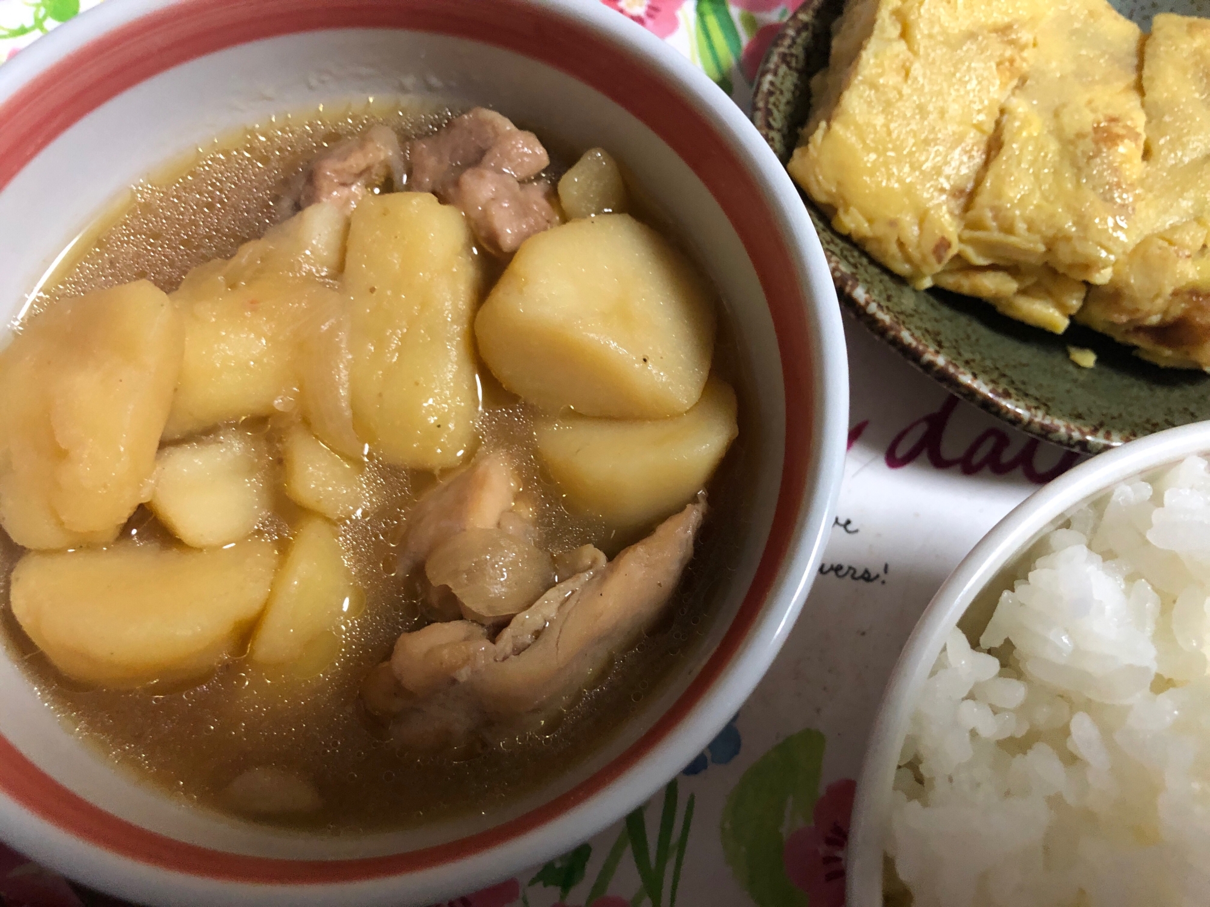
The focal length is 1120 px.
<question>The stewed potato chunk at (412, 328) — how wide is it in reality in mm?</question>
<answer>19 millimeters</answer>
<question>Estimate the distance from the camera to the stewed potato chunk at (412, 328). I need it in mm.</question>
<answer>186 millimeters</answer>
